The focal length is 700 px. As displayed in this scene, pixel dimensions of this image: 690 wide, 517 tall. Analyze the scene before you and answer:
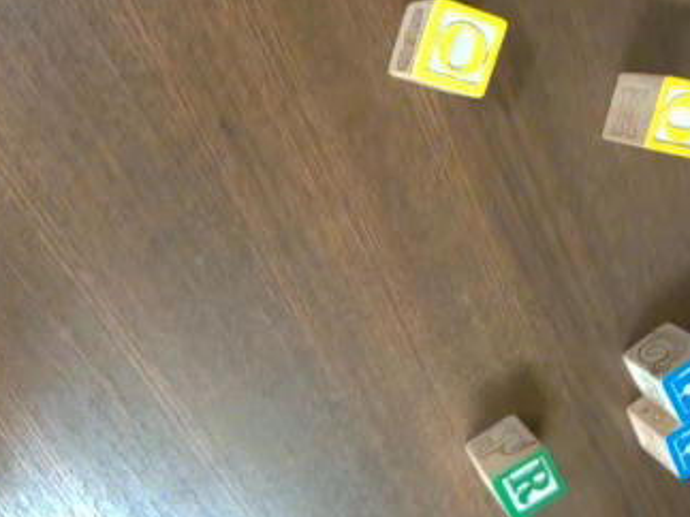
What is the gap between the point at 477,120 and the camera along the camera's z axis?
0.990 ft

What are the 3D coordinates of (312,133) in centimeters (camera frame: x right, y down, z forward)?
(-1.4, -5.2, 28.6)

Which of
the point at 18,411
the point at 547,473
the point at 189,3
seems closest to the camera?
the point at 189,3

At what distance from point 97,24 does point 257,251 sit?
0.11 m

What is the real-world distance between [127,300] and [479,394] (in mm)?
173

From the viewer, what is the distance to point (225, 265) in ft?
0.96

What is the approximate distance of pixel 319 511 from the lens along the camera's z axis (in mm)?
340

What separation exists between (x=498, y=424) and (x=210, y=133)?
0.656 ft

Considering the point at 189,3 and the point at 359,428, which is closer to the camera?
the point at 189,3

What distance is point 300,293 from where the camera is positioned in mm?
305

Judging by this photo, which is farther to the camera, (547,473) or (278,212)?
(547,473)

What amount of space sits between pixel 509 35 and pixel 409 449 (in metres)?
0.20

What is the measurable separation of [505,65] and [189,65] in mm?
133

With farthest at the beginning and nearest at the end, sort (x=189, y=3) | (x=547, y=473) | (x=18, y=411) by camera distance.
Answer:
(x=547, y=473) > (x=18, y=411) > (x=189, y=3)

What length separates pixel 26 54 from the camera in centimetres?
25.0

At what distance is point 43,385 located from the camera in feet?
0.95

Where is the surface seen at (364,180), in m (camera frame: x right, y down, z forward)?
(0.008, -0.033, 0.297)

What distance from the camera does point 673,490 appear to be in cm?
39.3

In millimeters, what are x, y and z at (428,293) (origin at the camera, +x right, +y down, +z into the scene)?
(38, 16, 320)

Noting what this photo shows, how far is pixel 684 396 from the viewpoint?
0.34 meters

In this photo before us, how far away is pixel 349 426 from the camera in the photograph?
0.33m

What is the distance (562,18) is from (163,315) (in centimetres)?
21.3
